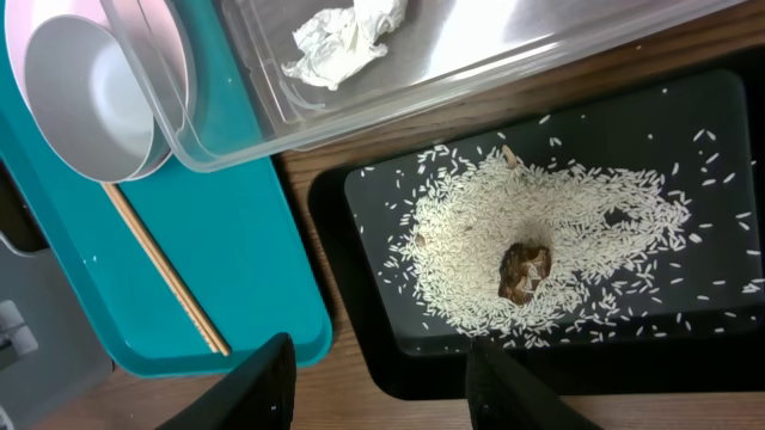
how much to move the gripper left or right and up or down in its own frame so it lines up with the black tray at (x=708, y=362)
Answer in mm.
It's 209 mm right and 117 mm down in the gripper's frame.
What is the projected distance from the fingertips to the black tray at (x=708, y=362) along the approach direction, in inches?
That'd be 4.4 in.
